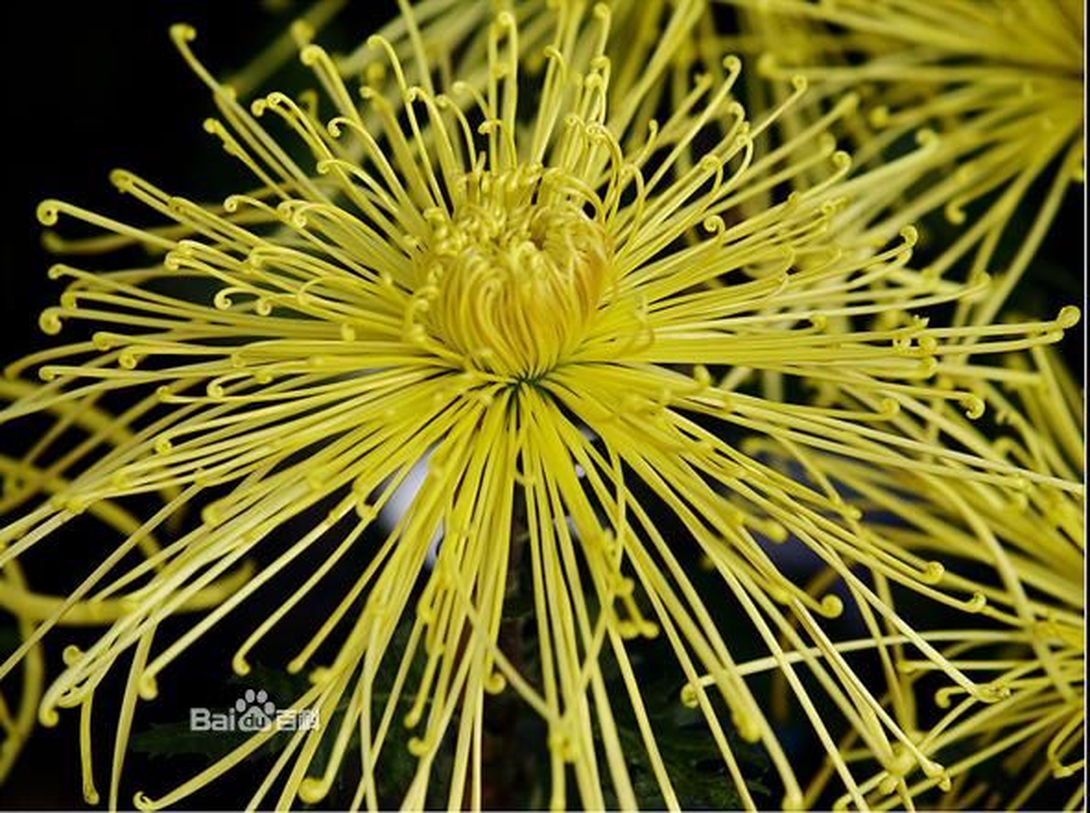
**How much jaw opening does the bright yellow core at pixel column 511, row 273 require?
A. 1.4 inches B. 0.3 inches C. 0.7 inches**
A

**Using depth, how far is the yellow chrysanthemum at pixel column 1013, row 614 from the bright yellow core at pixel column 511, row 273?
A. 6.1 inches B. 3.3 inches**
A

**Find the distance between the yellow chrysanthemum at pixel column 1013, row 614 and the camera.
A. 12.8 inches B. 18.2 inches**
B

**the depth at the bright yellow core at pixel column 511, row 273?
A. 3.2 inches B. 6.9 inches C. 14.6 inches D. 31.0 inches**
C

